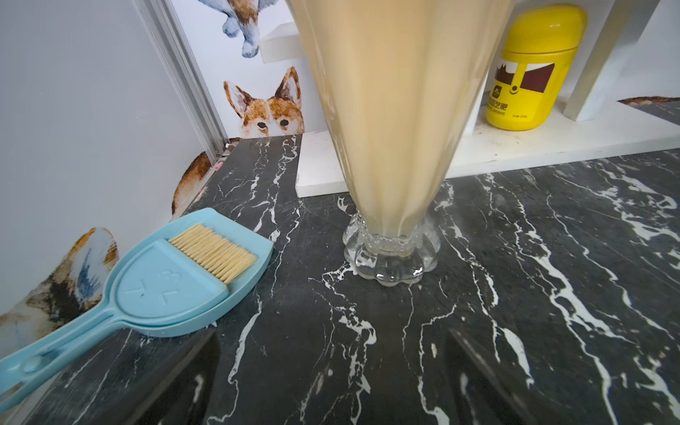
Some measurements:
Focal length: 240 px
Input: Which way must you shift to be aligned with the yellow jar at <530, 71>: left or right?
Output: The answer is right.
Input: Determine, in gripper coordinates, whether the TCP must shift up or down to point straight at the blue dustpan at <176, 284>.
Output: The gripper should go down.
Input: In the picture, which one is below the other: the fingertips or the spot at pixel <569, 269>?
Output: In the picture, the fingertips are below the spot at pixel <569, 269>.
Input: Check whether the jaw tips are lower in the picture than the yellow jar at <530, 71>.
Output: Yes.
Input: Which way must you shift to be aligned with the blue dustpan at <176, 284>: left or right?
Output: The answer is left.
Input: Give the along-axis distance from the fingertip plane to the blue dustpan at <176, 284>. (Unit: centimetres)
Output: Roughly 10cm ahead of the tips.
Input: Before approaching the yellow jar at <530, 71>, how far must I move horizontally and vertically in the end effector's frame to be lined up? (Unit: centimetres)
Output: Move the gripper 23cm right and 10cm up.
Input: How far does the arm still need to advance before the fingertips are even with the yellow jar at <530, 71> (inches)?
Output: Looks like 10in.
